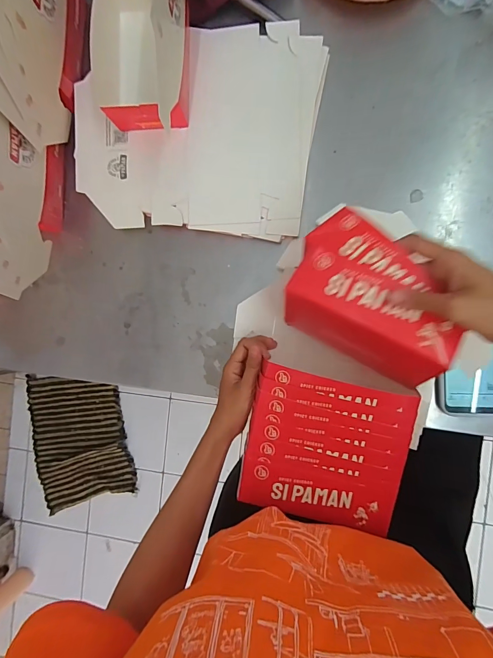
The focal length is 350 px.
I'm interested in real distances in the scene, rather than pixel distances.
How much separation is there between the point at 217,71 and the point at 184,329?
1.262 ft

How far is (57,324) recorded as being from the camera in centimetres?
58.5

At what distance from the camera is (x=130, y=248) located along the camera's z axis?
550 millimetres

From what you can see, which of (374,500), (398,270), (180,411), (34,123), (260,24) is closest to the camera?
(398,270)

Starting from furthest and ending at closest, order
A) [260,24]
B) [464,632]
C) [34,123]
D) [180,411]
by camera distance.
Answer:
1. [180,411]
2. [260,24]
3. [34,123]
4. [464,632]

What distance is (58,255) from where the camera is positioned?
0.564m

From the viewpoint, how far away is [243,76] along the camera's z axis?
0.504m

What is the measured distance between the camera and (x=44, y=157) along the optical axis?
1.625 feet

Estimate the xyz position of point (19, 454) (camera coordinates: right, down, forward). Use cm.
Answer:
(-95.3, 52.5, 145.7)

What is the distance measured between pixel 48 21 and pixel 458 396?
73.6 cm

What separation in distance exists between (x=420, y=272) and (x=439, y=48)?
15.31 inches

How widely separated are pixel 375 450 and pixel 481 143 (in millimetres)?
454

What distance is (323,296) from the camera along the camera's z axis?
0.364m

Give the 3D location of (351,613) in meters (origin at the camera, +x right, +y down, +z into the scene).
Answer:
(0.073, 0.197, 0.240)

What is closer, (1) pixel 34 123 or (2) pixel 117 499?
(1) pixel 34 123

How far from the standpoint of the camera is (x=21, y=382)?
147.9cm

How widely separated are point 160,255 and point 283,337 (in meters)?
0.231

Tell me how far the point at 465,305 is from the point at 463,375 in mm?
204

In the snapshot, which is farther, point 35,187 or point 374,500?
point 35,187

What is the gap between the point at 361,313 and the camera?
13.91 inches

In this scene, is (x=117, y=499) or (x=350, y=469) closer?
(x=350, y=469)

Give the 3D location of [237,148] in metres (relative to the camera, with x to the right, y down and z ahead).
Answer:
(-0.012, -0.264, 0.508)

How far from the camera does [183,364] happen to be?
0.547 meters
